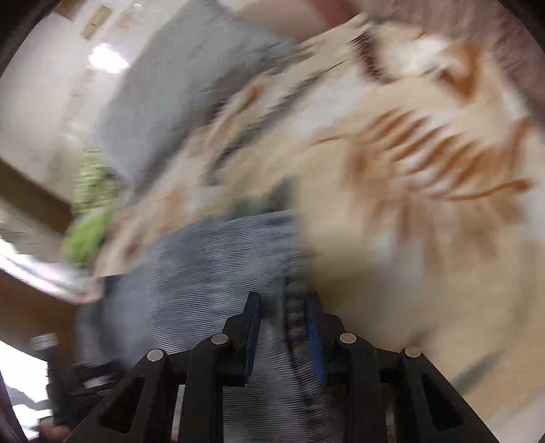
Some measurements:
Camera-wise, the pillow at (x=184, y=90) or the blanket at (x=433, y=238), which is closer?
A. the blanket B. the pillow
A
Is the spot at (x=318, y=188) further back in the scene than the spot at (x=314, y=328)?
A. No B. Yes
B
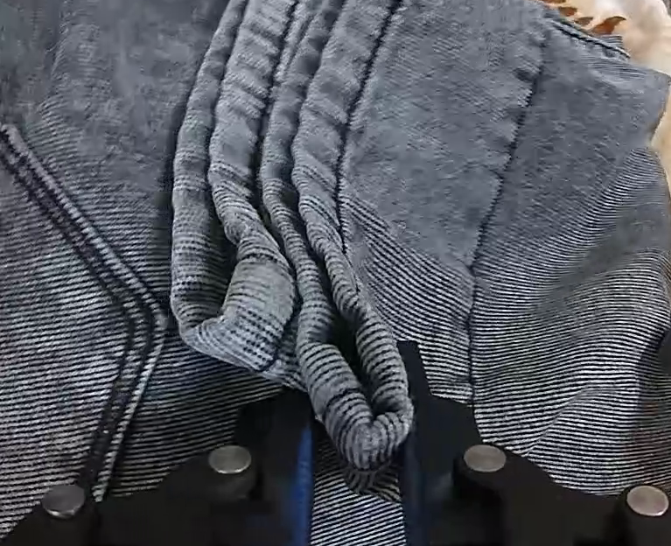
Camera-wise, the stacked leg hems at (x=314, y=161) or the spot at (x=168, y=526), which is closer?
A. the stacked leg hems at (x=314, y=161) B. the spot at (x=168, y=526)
B
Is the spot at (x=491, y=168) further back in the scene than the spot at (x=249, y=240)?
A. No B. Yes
B
